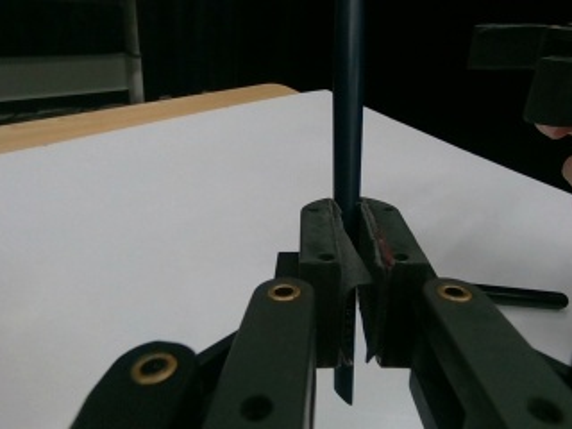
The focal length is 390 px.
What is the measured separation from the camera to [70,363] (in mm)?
189

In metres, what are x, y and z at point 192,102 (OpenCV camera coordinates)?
(-0.126, -0.151, 0.532)

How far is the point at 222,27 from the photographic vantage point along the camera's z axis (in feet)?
7.409

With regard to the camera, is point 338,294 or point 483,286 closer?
point 338,294

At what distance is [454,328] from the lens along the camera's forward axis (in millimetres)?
60

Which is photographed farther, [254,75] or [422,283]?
[254,75]

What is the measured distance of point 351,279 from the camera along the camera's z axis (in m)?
0.080

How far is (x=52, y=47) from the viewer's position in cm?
146.9

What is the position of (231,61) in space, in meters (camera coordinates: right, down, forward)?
(-0.333, -0.944, 2.415)

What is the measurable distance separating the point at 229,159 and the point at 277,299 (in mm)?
319

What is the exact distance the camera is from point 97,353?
7.69 inches

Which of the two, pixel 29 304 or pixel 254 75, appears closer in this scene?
pixel 29 304

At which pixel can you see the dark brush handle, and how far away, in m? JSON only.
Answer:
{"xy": [345, 108], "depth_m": 0.088}

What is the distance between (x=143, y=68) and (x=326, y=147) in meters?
1.547

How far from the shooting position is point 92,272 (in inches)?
9.37

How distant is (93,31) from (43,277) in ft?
5.307

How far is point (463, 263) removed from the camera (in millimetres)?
293

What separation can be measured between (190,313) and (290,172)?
7.43 inches
